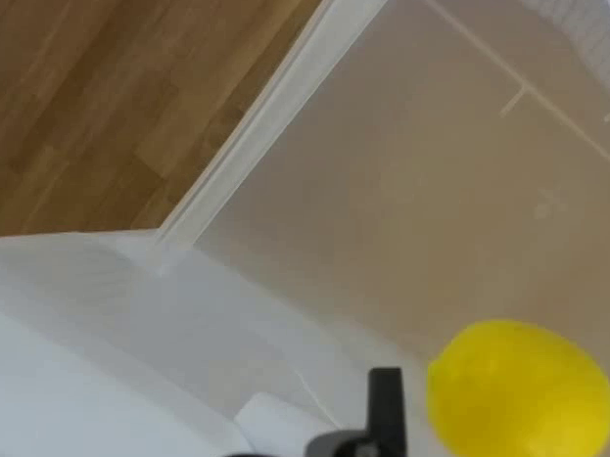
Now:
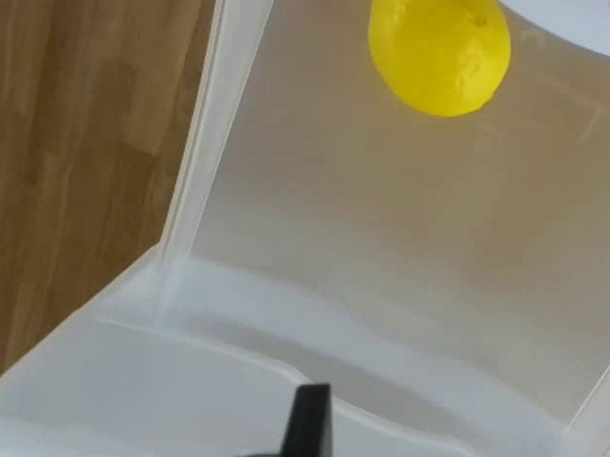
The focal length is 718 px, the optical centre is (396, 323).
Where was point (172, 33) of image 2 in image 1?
[226, 67]
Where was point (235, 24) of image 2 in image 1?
[348, 2]
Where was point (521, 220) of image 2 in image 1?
[558, 302]
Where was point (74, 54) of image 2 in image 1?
[119, 57]
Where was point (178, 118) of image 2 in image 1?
[201, 148]
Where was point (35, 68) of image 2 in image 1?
[72, 58]
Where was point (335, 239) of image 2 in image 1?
[358, 271]
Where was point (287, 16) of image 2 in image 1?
[384, 33]
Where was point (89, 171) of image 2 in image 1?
[85, 174]
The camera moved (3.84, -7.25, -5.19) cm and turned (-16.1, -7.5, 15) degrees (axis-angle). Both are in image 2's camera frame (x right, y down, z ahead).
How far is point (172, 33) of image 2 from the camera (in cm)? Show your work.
Same point in image 1: (226, 67)
Lens distortion: small
Corrected for the turn = (226, 67) rotated by (16.1, 7.5, -15) degrees = (210, -128)
Shift in y = -128 - 33 = -161 px
Pixels from centre = -128 - 323 = -451 px
Depth = (focal length * move down - pixels from centre * move ahead) / shift = (718 * (-7.25) - (-451) * (-5.19)) / (-161) = (-5205.5 - 2340.69) / (-161) = -7546.19 / (-161) = 46.9 cm
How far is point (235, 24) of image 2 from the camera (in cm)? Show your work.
Same point in image 1: (348, 2)
Lens distortion: small
Corrected for the turn = (348, 2) rotated by (16.1, 7.5, -15) degrees = (316, -260)
Shift in y = -260 - 24 = -284 px
Pixels from centre = -260 - 323 = -583 px
Depth = (focal length * move down - pixels from centre * move ahead) / shift = (718 * (-7.25) - (-583) * (-5.19)) / (-284) = (-5205.5 - 3025.77) / (-284) = -8231.27 / (-284) = 29.0 cm
